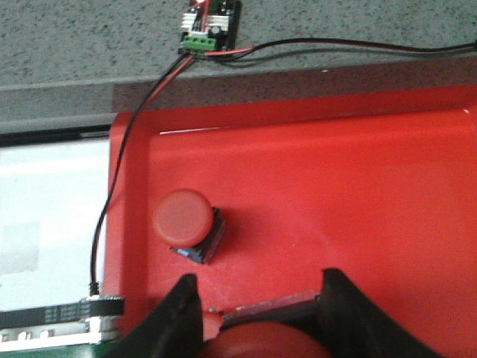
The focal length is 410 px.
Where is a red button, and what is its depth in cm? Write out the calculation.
Pixel: (182, 219)
Edge pixels: (163, 238), (205, 196)
Apparent size = √((205 − 163)² + (238 − 196)²) = 59 px
True size ≈ 3.7 cm
Depth = focal length × true size ÷ apparent size = 410 × 3.7 ÷ 59 = 25.7 cm
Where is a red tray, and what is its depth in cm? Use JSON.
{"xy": [397, 188], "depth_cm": 34.0}
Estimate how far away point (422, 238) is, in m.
0.33
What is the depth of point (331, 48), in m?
0.28
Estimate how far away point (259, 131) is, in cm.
35.9
